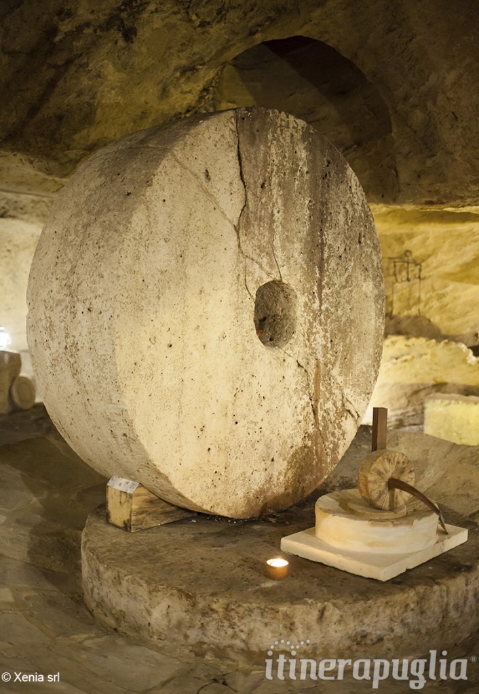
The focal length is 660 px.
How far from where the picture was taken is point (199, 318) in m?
3.07

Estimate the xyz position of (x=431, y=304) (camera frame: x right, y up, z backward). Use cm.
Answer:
(239, 53, -817)

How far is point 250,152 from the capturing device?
3295 millimetres

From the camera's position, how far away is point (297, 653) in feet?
8.66

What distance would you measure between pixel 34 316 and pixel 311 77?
4141mm

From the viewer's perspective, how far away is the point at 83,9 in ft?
14.1

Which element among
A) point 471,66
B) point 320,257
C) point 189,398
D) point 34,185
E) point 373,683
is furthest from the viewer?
point 34,185

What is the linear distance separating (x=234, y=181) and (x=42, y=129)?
89.5 inches

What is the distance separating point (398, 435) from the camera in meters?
5.56

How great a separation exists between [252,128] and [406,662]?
254cm

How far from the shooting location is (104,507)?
3562 millimetres

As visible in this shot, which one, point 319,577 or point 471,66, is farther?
point 471,66

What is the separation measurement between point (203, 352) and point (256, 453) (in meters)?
0.65

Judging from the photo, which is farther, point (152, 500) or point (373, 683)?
point (152, 500)

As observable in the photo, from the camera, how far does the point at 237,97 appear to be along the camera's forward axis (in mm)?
5895

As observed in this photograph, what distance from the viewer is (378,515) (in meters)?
3.00

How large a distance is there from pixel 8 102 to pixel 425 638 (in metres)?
4.21

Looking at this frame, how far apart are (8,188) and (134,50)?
5.98ft

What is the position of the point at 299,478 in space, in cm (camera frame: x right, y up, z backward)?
(33, -73, -364)

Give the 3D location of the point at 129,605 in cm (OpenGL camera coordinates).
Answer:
(-47, -111, -282)

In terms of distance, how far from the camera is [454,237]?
293 inches

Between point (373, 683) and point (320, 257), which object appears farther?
point (320, 257)

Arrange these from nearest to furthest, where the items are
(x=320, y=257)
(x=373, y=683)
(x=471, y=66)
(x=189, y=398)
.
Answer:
(x=373, y=683) → (x=189, y=398) → (x=320, y=257) → (x=471, y=66)
